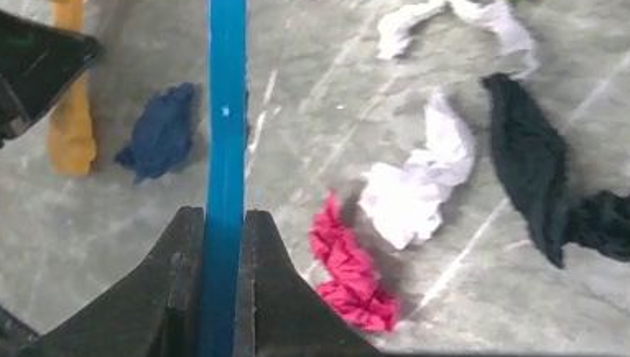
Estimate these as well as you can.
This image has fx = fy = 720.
<question>closest to cam between the surface at 76,280 and the surface at 596,4?</question>
<answer>The surface at 596,4</answer>
<question>What's the depth to the surface at 20,69?</question>
<answer>14.5 in</answer>
<question>distance camera the surface at 250,295</question>
<answer>3.8 in</answer>
<question>Which one is farther, camera-wise: the surface at 627,219 or the surface at 351,278?</question>
<answer>The surface at 351,278</answer>
